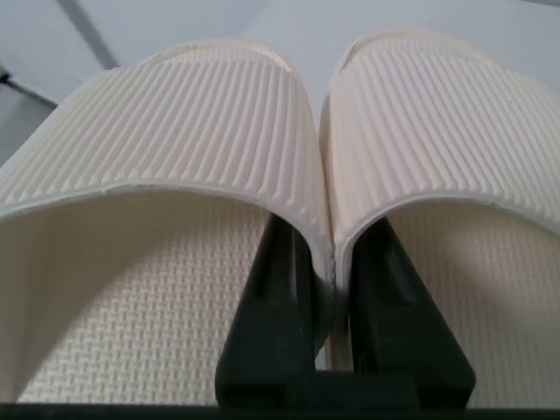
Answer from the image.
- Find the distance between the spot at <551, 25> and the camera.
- About 12.5 inches.
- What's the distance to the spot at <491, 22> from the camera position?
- I'd estimate 13.1 inches.
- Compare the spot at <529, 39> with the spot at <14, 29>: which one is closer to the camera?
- The spot at <529, 39>, I think.
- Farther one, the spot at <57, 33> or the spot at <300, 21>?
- That would be the spot at <57, 33>.
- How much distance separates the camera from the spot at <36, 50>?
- I'd say 50.5 inches.
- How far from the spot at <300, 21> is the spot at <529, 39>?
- Roughly 8.2 inches in a straight line.
